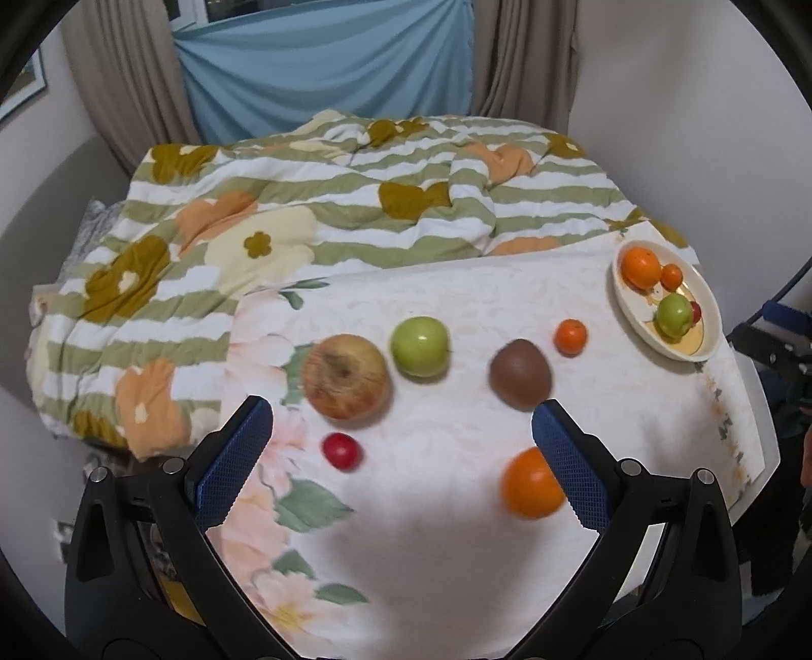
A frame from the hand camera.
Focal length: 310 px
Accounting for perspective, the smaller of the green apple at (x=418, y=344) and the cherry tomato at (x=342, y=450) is the cherry tomato.
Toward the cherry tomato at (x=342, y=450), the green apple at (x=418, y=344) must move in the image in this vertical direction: down.
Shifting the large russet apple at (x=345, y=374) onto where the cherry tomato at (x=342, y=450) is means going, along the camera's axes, 0.4 centimetres left, 6.2 centimetres down and 0.4 centimetres back.
